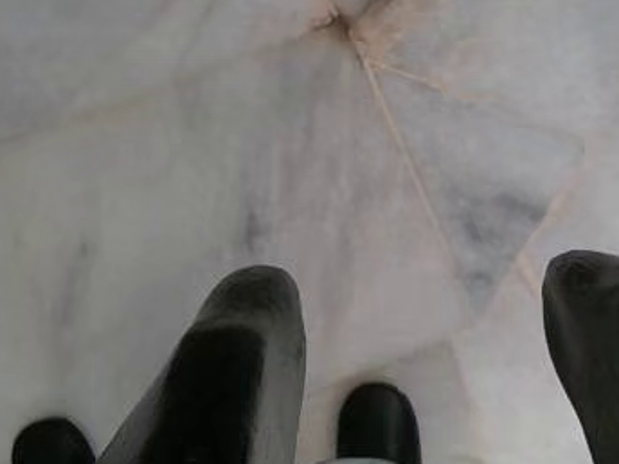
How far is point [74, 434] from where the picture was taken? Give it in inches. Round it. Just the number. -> 26
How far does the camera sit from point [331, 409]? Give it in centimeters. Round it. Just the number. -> 65
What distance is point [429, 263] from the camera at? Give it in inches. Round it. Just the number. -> 26
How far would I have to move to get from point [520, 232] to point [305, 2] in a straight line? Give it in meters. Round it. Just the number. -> 0.30
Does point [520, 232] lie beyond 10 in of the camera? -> yes
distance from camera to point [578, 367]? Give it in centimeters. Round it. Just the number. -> 8
